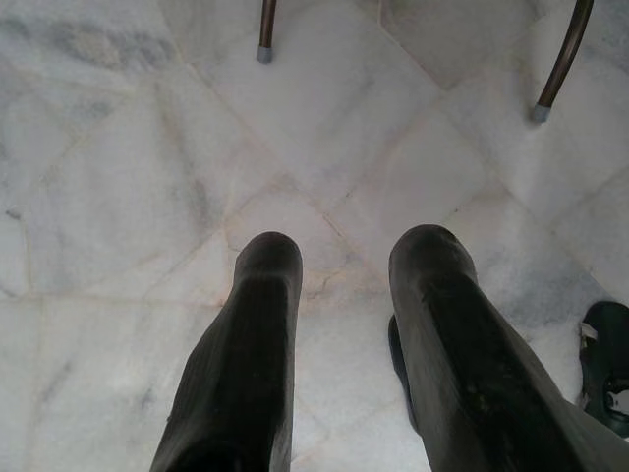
**Question:** Camera-wise, the surface at column 90, row 28 or the surface at column 586, row 49, which is closer?
**Answer:** surface at column 586, row 49

**Question:** Measure how far the surface at column 197, row 254 and the surface at column 539, row 332 are from each other. Report lengths in cm. Leave out the unit.
**Answer:** 53.7

**Question:** How far is the surface at column 202, row 50 from me, looking through this camera, in cm? Leave out the unit.
**Answer:** 67.8

